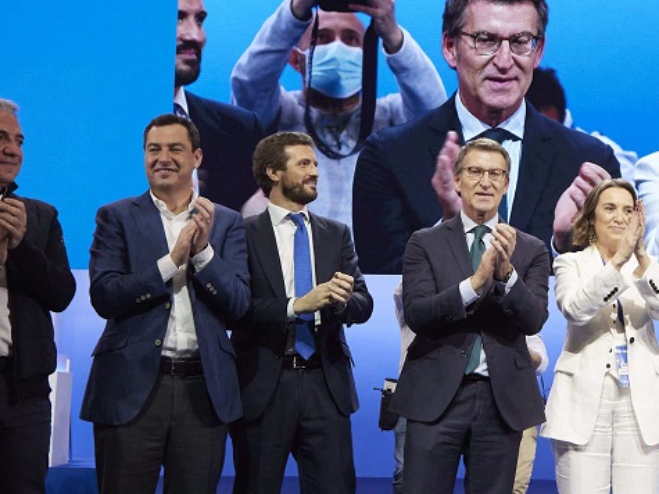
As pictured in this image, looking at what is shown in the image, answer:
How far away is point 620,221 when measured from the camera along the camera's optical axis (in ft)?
11.4

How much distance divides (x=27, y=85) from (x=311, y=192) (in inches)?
227

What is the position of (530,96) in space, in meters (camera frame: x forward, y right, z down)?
(8.18, 1.63, -1.21)

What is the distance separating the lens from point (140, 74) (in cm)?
862

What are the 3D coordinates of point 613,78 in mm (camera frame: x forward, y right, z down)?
(8137, 2308, -1368)

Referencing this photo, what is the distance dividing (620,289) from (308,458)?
1203 mm

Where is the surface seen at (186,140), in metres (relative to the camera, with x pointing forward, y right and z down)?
(3.49, -0.46, -0.35)

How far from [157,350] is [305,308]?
1.58 ft

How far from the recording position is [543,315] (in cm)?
346

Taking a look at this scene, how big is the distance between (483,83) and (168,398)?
5.50 metres

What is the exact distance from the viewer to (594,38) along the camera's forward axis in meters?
8.21

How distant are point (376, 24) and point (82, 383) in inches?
156

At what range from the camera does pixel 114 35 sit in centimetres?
865

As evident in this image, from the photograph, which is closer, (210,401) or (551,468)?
(210,401)

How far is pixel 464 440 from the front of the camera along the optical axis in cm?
345

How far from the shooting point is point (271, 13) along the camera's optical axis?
8.64 m

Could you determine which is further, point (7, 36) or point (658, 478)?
point (7, 36)

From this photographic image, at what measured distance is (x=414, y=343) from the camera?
3.57 meters

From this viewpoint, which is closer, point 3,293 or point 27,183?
point 3,293

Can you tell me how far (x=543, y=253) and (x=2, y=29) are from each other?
635 centimetres

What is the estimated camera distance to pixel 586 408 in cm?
346
